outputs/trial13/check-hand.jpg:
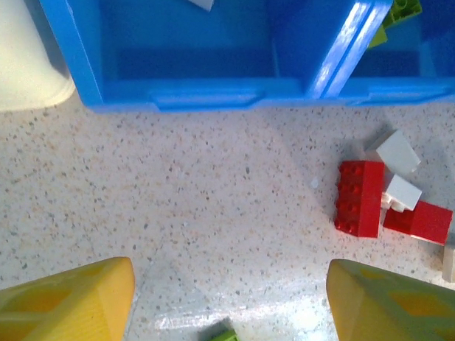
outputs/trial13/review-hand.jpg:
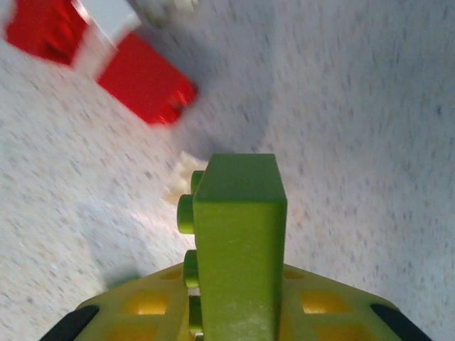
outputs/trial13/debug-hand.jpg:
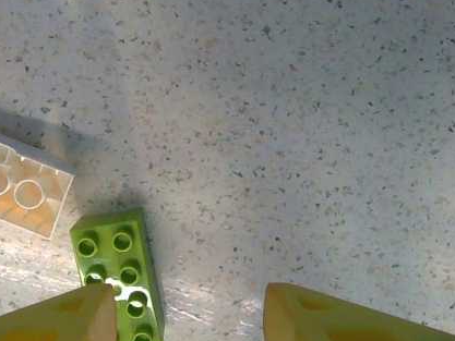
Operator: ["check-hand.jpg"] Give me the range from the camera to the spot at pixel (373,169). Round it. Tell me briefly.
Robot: Maybe 23 cm.
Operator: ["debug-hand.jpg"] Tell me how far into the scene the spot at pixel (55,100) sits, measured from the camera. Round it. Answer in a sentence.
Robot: The camera is 19 cm from the spot at pixel (55,100).
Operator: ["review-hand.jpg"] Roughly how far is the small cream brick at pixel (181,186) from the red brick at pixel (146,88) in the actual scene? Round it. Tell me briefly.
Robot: Around 6 cm, point to point.
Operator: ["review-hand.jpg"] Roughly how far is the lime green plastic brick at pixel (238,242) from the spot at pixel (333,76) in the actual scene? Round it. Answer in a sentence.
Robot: That's roughly 14 cm.
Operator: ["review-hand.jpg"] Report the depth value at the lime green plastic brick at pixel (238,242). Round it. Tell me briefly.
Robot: Looks like 6 cm.
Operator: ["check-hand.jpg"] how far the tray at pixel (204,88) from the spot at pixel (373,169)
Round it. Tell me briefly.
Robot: Around 15 cm.
